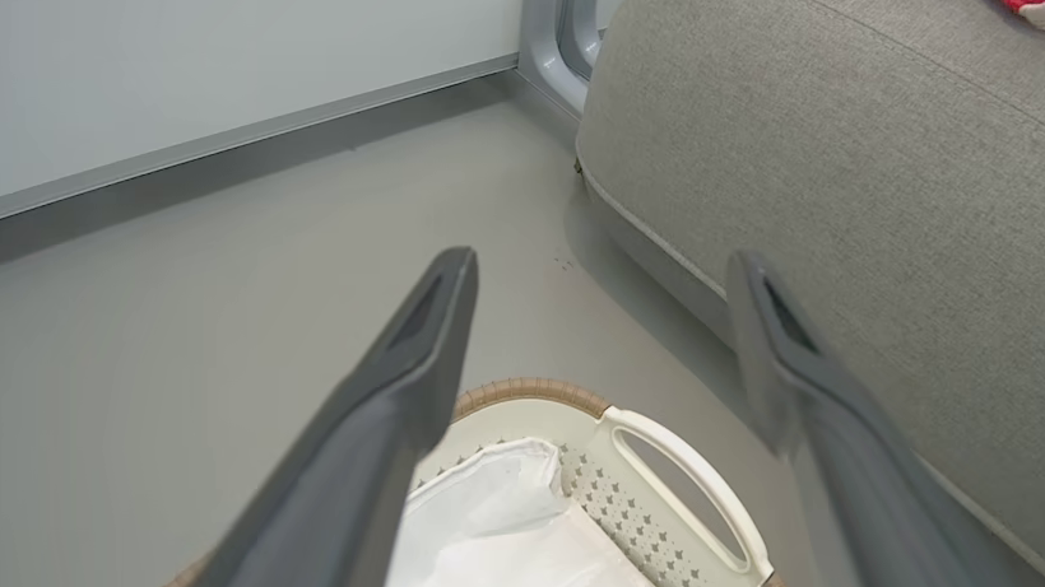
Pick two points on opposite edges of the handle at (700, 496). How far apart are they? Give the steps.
Real span ≈ 11.8 cm
Edges: (614, 406), (772, 572)
Apparent span = sqrt((772 - 614)^2 + (572 - 406)^2) = 229 px
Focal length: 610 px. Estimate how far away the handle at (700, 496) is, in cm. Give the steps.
Depth = focal length * real span / apparent span = 610 * 11.8 / 229 = 31.4 cm
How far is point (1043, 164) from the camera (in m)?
0.315
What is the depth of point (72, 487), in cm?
40.5
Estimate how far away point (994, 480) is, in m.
0.375
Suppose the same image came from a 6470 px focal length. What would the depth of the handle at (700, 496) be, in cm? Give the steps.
Depth = focal length * real span / apparent span = 6470 * 11.8 / 229 = 333.4 cm
